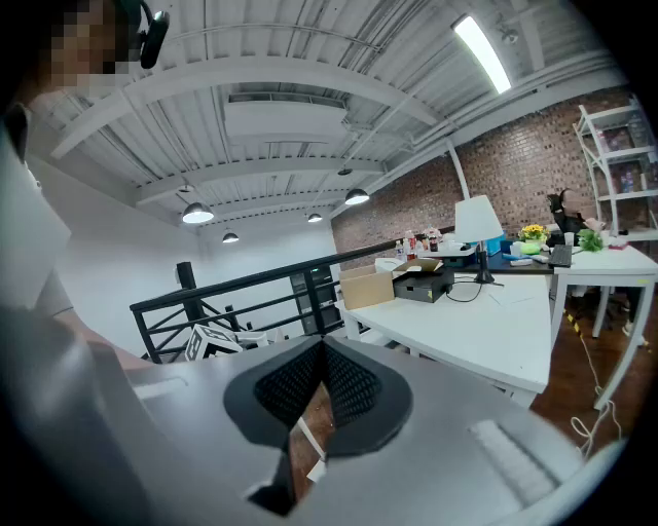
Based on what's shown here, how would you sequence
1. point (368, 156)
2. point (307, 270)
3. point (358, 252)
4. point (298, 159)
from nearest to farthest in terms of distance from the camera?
1. point (307, 270)
2. point (358, 252)
3. point (298, 159)
4. point (368, 156)

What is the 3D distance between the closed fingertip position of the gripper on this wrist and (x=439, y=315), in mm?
516

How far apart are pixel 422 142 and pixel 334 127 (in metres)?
1.79

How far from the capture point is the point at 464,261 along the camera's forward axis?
0.80m

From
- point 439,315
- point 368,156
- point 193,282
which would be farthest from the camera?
point 368,156

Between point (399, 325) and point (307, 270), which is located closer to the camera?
point (399, 325)

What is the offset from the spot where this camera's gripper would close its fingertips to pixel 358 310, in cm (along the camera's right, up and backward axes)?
(15.2, -17.6, -54.3)

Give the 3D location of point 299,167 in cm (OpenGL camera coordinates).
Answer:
(-50.8, 181.4, -283.1)

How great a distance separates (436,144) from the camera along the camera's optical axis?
2.16 m

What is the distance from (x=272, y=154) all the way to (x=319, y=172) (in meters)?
1.03

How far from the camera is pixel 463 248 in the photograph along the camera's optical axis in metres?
0.81

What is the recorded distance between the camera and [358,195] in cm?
295.8

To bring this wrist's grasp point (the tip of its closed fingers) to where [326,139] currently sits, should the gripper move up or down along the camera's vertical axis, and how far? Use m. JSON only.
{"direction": "up", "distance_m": 1.875}

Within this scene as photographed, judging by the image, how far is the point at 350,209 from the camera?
5.60 m

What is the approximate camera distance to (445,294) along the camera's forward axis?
54.6 centimetres

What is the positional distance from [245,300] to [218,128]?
5388mm

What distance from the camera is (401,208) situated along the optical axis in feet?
11.74

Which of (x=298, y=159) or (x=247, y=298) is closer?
(x=298, y=159)

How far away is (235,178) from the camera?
8.103 ft

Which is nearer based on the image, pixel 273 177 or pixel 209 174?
pixel 209 174

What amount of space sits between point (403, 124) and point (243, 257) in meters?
6.17

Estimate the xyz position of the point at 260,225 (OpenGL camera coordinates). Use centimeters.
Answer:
(-256.2, 131.1, -583.9)

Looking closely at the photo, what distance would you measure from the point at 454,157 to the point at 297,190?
4.12 meters

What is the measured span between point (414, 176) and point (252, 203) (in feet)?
14.53

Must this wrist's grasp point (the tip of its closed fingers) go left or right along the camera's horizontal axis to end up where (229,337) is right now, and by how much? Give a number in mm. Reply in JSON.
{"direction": "left", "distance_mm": 171}

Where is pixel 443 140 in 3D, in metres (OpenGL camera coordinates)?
(2.171, 2.170, -2.008)

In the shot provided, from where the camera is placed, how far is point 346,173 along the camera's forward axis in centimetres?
283.8
